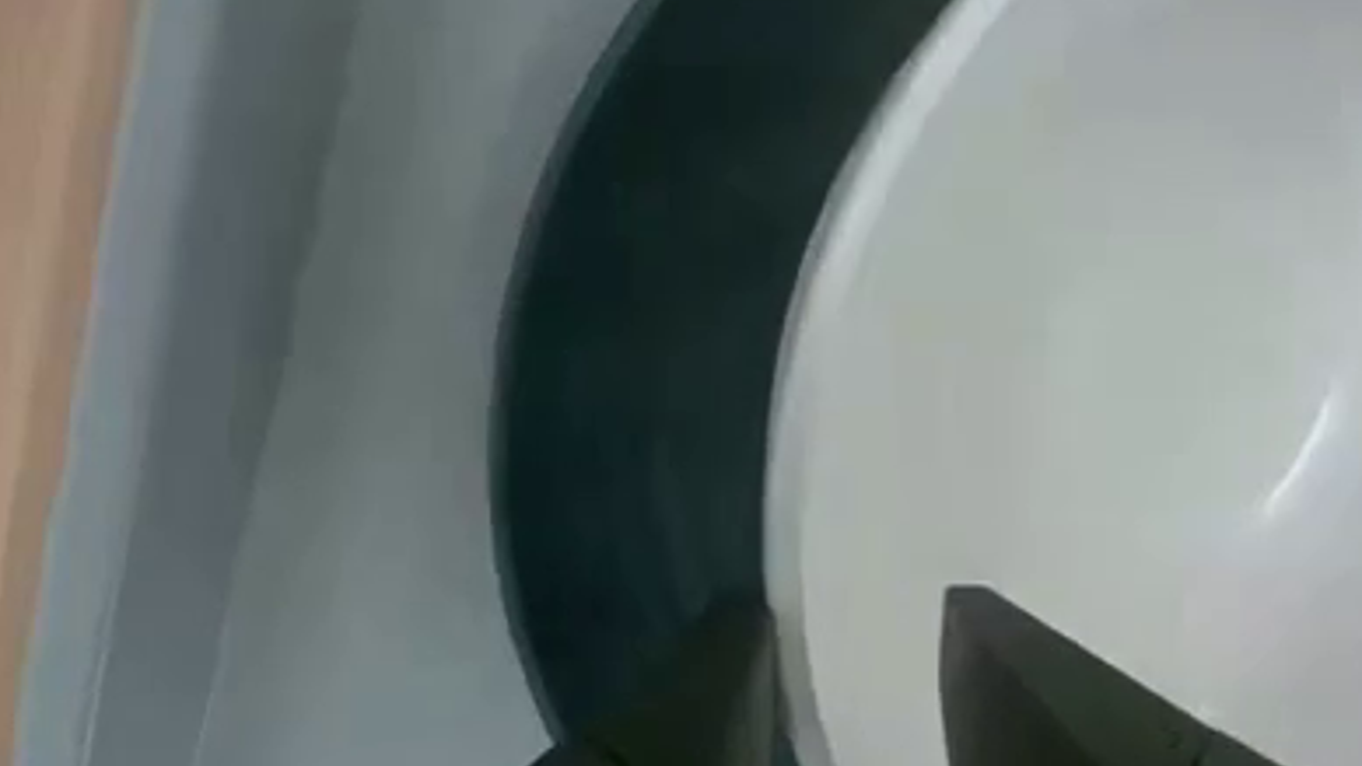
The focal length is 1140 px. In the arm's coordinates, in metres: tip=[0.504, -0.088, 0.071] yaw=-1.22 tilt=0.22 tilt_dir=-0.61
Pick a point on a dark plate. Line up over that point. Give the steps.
Dark plate: pixel (589, 473)
Spot straight below the gripper: (843, 603)
Error right in the picture ≈ -0.022 m
Error up in the picture ≈ 0.001 m
Picture right, in the arm's axes = (cos(yaw), sin(yaw)) = (cos(-1.22), sin(-1.22)) = (0.344, -0.939)
Picture up, in the arm's axes = (-sin(yaw), cos(yaw)) = (0.939, 0.344)
Move = error right × picture right + error up × picture up = -0.022 × (0.344, -0.939) + 0.001 × (0.939, 0.344) = (-0.007, 0.021) m
Goal = tip + move = (0.504, -0.088) + (-0.007, 0.021) = (0.497, -0.067) m
Distance to move = √((-0.007)² + 0.021²) = 0.022 m
Lined up before the move (within 0.02 m)? 0.022 ≥ 0.02, so no
